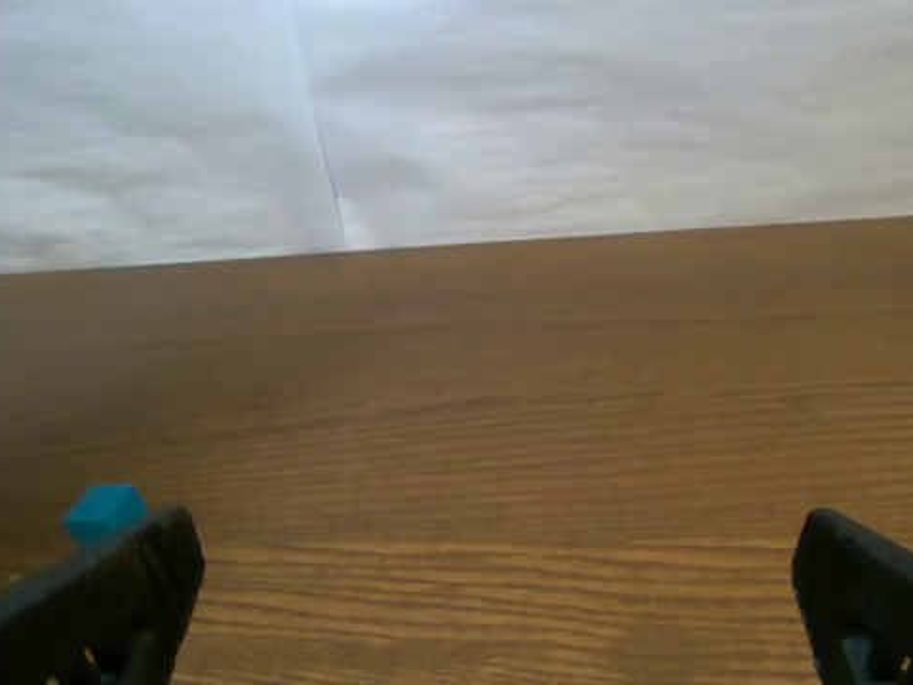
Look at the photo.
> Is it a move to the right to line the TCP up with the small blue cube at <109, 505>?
no
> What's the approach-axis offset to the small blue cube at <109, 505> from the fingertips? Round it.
18 centimeters
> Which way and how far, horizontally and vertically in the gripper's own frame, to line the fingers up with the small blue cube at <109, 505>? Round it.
21 centimeters to the left and 16 centimeters down
